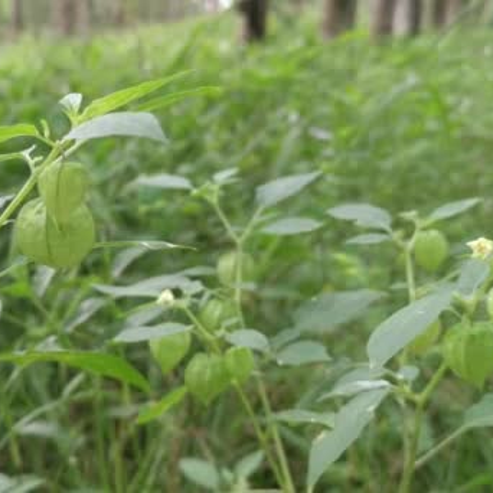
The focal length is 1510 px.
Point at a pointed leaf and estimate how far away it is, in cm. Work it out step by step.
Position in the image: (120, 127)
Edge pixels: (64, 137), (159, 126)
Span in pixels = √((159 − 64)² + (137 − 126)²) = 96 px
Actual span ≈ 2.7 cm
Distance = focal length × actual span ÷ span in pixels = 1510 × 2.7 ÷ 96 = 42.5 cm
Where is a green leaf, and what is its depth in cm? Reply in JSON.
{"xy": [85, 365], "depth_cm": 52.3}
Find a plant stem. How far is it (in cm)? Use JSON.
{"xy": [18, 198], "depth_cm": 45.3}
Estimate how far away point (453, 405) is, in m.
0.786
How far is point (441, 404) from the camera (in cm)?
80.5
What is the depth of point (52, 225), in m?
0.457
